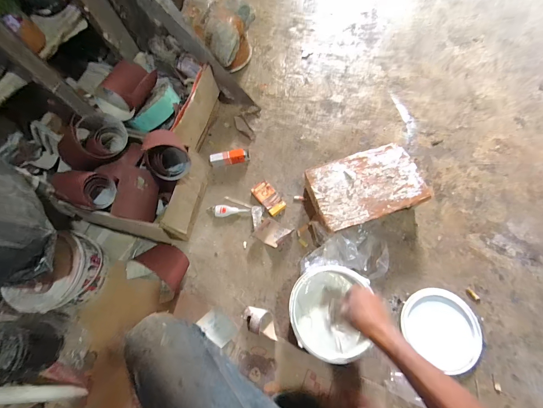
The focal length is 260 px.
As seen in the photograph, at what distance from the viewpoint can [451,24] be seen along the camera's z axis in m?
0.996

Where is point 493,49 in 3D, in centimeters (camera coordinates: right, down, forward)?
(79.9, -55.7, 94.9)

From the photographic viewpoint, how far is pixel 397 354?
37.4cm

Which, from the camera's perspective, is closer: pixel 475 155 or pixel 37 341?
pixel 37 341

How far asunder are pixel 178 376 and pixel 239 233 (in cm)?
37.6

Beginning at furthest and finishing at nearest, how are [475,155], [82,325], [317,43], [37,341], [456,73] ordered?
[317,43] > [456,73] > [475,155] > [82,325] > [37,341]

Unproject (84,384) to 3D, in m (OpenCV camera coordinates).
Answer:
(-0.441, 0.425, 0.627)

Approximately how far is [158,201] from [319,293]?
466 mm

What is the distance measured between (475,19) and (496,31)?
0.276ft

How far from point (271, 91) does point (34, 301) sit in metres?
0.872

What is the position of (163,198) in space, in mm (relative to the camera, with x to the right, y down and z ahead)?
(-285, -16, 692)

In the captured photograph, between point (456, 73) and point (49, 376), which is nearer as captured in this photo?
point (49, 376)

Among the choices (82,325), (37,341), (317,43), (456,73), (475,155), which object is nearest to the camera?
(37,341)

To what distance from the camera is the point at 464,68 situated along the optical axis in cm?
91.0

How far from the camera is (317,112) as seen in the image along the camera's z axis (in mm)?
889

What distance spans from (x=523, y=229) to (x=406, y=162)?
1.193ft

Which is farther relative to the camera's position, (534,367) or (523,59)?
(523,59)

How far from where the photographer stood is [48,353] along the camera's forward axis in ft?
2.020

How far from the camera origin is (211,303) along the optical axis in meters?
0.684

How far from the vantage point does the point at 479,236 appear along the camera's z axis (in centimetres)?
71.6

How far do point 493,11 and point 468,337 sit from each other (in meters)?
1.185

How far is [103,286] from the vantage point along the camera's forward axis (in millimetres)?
699

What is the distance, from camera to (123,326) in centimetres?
65.5
